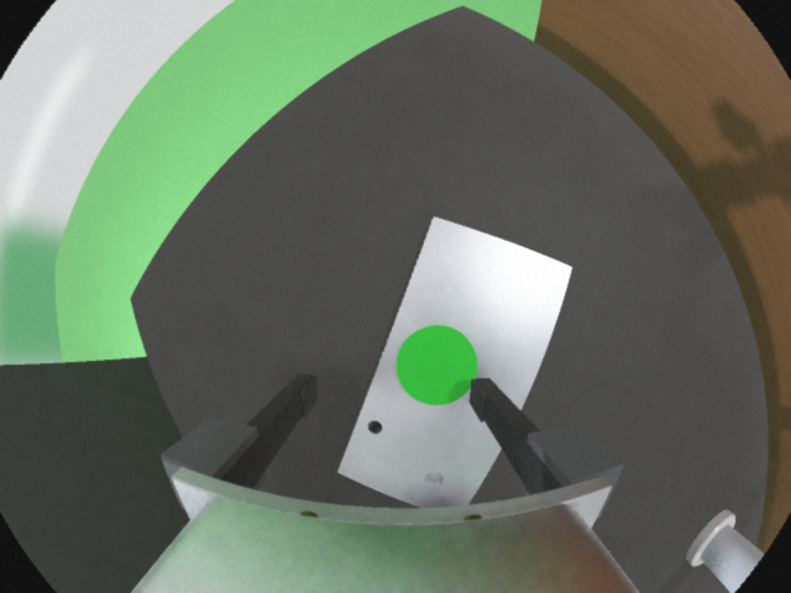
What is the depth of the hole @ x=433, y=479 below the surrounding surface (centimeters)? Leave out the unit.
0.8
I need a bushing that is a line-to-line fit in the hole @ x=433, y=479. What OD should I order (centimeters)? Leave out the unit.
1.4
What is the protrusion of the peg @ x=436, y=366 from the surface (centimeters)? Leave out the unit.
0.9
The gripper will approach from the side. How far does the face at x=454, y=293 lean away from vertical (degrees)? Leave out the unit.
90
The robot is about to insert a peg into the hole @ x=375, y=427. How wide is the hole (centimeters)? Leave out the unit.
1.1
